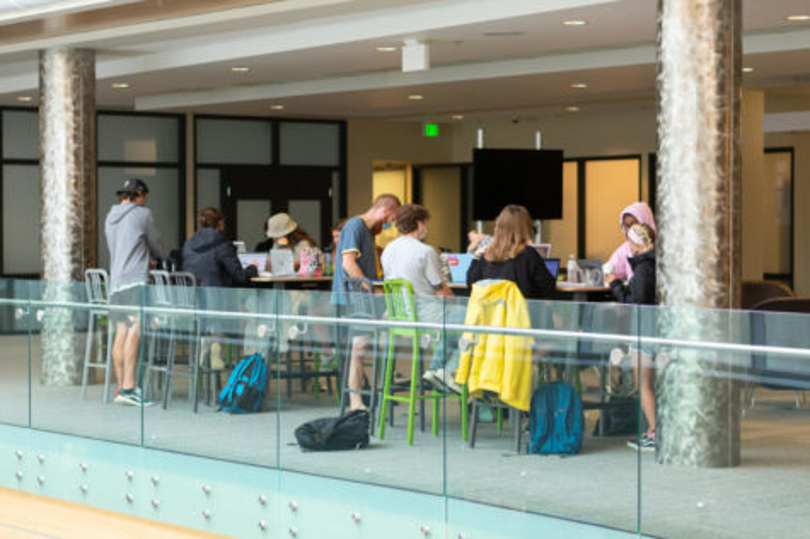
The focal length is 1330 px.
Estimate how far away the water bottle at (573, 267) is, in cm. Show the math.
Opposite edges: (573, 254), (573, 283)
Actual span ≈ 24.2 cm
Apparent span = 283 − 254 = 29 px
Depth = focal length × actual span / apparent span = 1330 × 24.2 / 29 = 1109.9 cm
